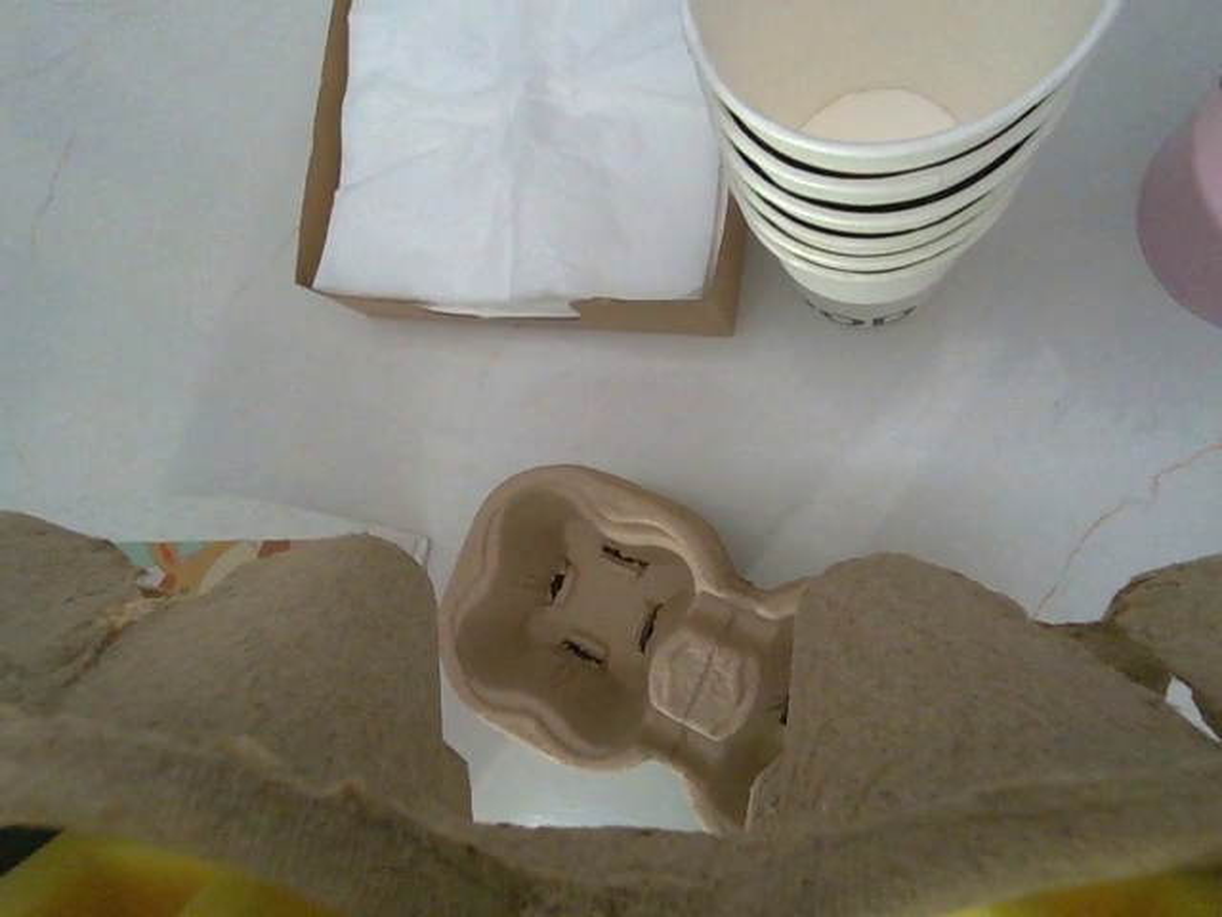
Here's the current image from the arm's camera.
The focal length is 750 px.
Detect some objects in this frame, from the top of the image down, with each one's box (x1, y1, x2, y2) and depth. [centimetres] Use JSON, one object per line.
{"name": "brown cardboard box", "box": [296, 0, 747, 336], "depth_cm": 31.3}
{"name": "white paper napkin", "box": [315, 0, 720, 315], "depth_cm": 34.4}
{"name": "white paper cup", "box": [712, 84, 1071, 204], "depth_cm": 15.5}
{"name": "pink round object", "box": [1138, 88, 1222, 327], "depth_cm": 26.0}
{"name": "white paper cup", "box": [727, 176, 1014, 256], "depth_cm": 19.6}
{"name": "white paper cup", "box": [741, 189, 1014, 273], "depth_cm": 20.5}
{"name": "white paper cup", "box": [779, 248, 962, 325], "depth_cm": 26.3}

